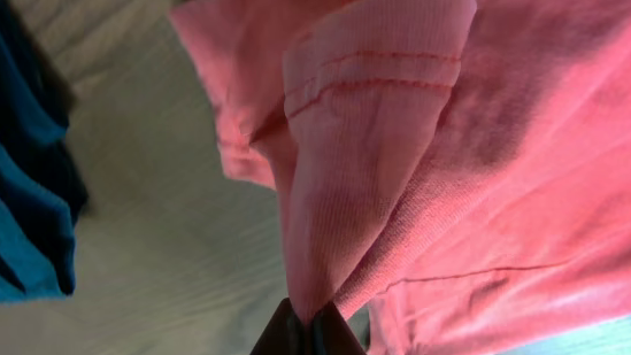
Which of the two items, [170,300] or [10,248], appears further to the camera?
[170,300]

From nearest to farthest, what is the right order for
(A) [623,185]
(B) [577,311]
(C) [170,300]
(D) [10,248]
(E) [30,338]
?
(A) [623,185] → (D) [10,248] → (B) [577,311] → (C) [170,300] → (E) [30,338]

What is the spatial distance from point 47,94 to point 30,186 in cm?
5.5

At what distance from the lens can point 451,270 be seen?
0.234 metres

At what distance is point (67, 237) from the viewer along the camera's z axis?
23.6cm

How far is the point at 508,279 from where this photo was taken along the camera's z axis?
0.760 feet

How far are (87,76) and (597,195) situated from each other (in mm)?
294

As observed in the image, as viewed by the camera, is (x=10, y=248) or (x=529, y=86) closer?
(x=529, y=86)

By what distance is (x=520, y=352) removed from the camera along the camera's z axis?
273 millimetres

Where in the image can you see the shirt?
(374,126)

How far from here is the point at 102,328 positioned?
337 mm

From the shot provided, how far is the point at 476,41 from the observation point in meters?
0.154

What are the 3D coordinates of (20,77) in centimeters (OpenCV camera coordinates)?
(-16.0, -5.4, 19.8)

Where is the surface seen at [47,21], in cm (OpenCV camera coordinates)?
(-15.2, -8.9, 20.8)

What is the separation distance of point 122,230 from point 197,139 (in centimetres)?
10.6

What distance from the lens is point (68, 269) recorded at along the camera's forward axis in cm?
23.2

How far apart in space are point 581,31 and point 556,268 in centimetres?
13.8

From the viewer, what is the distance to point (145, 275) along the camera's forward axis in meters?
0.294
